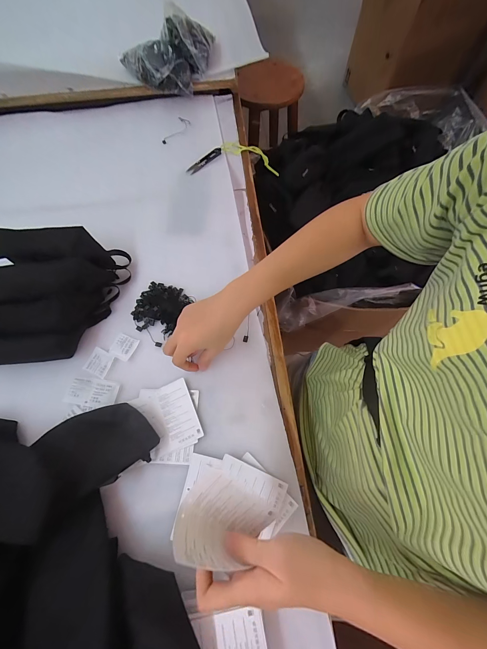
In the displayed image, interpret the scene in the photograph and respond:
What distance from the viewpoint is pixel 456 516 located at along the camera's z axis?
0.741ft

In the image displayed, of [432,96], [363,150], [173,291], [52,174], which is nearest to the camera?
[173,291]

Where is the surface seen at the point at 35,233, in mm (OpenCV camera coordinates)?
(-327, -143, 432)

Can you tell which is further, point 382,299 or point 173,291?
point 382,299

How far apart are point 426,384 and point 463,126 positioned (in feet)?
3.191

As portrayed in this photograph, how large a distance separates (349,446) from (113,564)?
1.003ft

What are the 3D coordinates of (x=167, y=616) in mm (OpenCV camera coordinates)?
(-75, 290, 273)

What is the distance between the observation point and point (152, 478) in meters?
0.368

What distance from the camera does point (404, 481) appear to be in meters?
0.273

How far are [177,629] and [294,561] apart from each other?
0.523ft

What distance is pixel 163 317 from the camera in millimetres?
456

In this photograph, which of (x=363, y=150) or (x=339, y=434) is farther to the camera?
(x=363, y=150)

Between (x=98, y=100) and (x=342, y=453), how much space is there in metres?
0.906

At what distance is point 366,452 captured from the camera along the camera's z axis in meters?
0.317

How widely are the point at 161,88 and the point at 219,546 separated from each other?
2.831ft

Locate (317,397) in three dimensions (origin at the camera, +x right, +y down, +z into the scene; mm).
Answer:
(115, 114, 429)

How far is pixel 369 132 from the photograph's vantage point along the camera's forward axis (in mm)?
733

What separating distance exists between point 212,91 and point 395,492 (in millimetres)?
892

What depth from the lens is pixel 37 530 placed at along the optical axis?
29.1 centimetres

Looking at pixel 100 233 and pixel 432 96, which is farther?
pixel 432 96

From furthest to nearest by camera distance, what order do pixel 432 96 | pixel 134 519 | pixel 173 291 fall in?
1. pixel 432 96
2. pixel 173 291
3. pixel 134 519

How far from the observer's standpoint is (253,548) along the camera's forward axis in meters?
0.234

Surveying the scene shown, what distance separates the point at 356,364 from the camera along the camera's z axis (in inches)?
15.99
